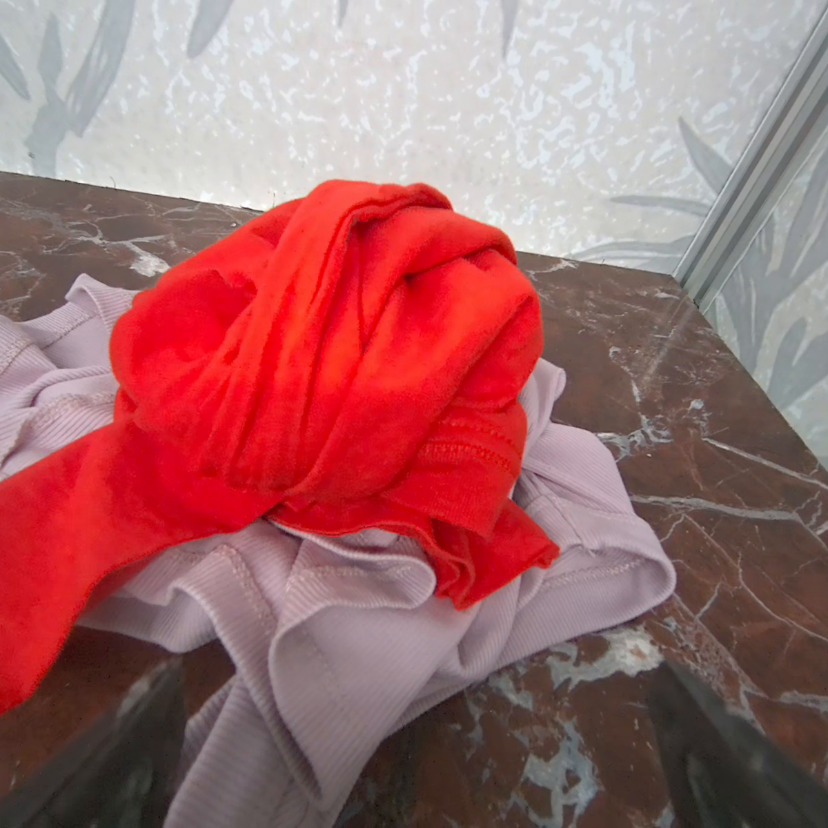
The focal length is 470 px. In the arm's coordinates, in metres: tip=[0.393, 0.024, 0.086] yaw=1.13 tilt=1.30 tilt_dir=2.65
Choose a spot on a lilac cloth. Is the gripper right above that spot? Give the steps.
Lilac cloth: at (348, 648)
Going straight down, the gripper lands at: (382, 747)
Offset right in the picture ≈ -0.012 m
Offset up in the picture ≈ 0.020 m
Picture right, in the arm's axes = (cos(yaw), sin(yaw)) = (cos(1.13), sin(1.13)) = (0.427, 0.904)
Picture up, in the arm's axes = (-sin(yaw), cos(yaw)) = (-0.904, 0.427)
Move = offset right * picture right + offset up * picture up = -0.012 * (0.427, 0.904) + 0.020 * (-0.904, 0.427) = (-0.023, -0.002) m
Goal = tip + move = (0.393, 0.024) + (-0.023, -0.002) = (0.370, 0.022) m
Distance to move = sqrt((-0.023)^2 + (-0.002)^2) = 0.023 m
Lined up (within 0.02 m)? 0.023 >= 0.02, so no
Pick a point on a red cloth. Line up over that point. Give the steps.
Red cloth: at (325, 360)
Going straight down, the gripper lands at: (382, 747)
Offset right in the picture ≈ -0.026 m
Offset up in the picture ≈ 0.074 m
Picture right, in the arm's axes = (cos(yaw), sin(yaw)) = (cos(1.13), sin(1.13)) = (0.427, 0.904)
Picture up, in the arm's axes = (-sin(yaw), cos(yaw)) = (-0.904, 0.427)
Move = offset right * picture right + offset up * picture up = -0.026 * (0.427, 0.904) + 0.074 * (-0.904, 0.427) = (-0.078, 0.008) m
Goal = tip + move = (0.393, 0.024) + (-0.078, 0.008) = (0.315, 0.032) m
Distance to move = sqrt((-0.078)^2 + 0.008^2) = 0.078 m
Lined up to begin with (within 0.02 m)? 0.078 >= 0.02, so no
